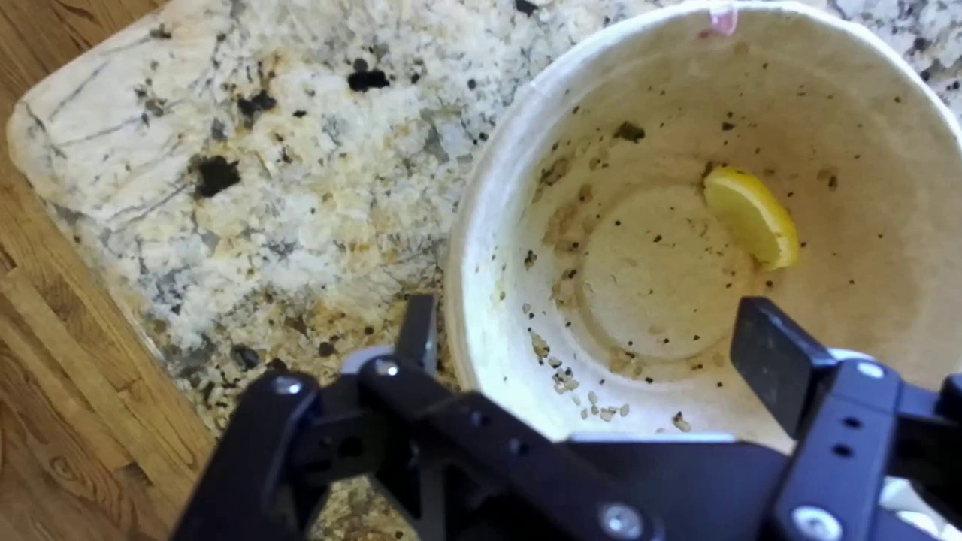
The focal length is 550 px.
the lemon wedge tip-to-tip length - 0.06 metres
